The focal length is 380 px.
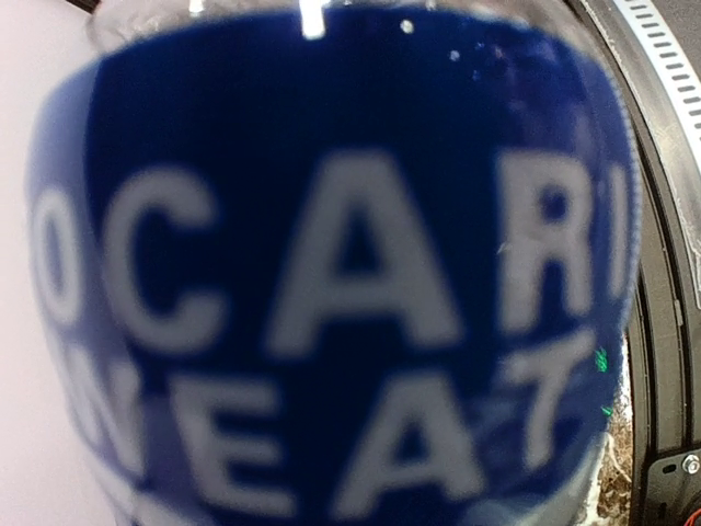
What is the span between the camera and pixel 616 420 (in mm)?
194

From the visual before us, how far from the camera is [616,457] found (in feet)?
0.618

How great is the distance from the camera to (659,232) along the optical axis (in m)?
0.192

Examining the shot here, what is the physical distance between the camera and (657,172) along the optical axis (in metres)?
0.193

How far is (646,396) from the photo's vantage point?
185mm

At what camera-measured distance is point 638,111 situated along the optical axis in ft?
0.659

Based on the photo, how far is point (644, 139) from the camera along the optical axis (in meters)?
0.198

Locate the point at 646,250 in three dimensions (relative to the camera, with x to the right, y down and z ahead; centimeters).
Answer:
(20.7, -1.0, 19.6)

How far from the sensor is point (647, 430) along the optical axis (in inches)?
7.09

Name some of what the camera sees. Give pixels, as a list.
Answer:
- label (329,275)

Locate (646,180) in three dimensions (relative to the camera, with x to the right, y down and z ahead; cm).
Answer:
(21.4, -5.9, 19.8)
